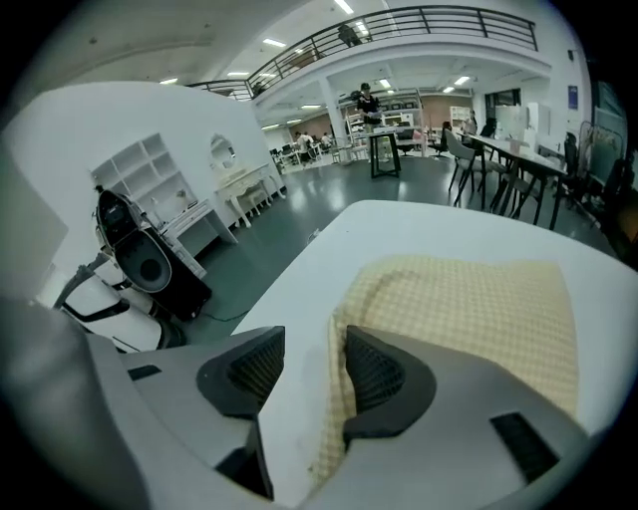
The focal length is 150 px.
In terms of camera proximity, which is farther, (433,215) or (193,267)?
(193,267)

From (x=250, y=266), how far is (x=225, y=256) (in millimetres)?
622

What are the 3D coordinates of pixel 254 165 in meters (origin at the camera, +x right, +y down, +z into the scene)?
(-1.218, -1.690, 2.636)

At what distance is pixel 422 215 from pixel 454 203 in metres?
1.85

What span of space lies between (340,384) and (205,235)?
270.9cm

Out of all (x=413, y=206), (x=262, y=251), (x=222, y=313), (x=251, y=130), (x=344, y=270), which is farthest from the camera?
(x=251, y=130)

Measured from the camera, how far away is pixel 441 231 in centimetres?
20.0

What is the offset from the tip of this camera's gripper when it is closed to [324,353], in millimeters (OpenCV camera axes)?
(15, 47, 24)

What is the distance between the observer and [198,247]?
201.7 centimetres

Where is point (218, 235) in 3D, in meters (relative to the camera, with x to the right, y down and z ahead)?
(-1.661, -0.263, 2.306)

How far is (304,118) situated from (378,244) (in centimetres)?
722.6

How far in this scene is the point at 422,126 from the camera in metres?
2.62

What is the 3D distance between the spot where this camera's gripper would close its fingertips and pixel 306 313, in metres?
0.07

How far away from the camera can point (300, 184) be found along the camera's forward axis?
3319 millimetres

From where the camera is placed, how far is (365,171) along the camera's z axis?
2854mm

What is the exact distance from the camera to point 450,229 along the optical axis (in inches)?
7.74

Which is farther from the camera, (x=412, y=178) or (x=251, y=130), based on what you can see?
(x=251, y=130)

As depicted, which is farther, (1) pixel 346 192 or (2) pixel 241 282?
(1) pixel 346 192

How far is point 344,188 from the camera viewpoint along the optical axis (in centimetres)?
240.8

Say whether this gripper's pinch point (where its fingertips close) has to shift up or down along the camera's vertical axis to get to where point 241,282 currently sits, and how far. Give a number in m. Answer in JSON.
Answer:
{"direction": "down", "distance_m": 0.262}

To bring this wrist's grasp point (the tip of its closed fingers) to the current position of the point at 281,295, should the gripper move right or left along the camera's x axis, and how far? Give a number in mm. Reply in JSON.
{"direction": "left", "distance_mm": 41}

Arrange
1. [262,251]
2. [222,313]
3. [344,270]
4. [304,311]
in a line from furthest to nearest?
[262,251] → [222,313] → [344,270] → [304,311]

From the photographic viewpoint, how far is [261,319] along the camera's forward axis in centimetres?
17.9

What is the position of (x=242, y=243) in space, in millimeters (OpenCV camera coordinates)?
(-1035, -105, 2001)

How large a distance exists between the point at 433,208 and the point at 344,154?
4.25 meters

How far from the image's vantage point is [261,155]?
2.73 metres

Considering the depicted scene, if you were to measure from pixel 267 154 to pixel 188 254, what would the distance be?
8.427 ft
